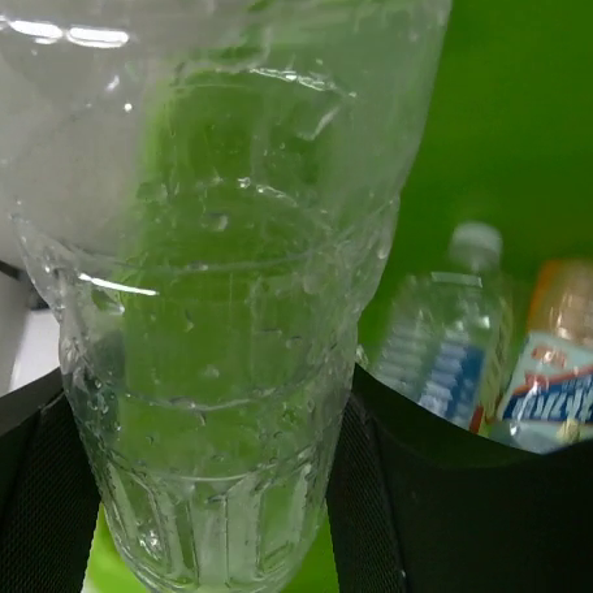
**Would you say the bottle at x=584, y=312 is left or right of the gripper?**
Going by the photo, right.

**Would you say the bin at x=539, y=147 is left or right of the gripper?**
Going by the photo, right.

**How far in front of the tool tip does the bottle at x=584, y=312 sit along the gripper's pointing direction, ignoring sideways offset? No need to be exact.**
Approx. 14 cm.

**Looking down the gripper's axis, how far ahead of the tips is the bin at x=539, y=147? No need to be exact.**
About 20 cm.

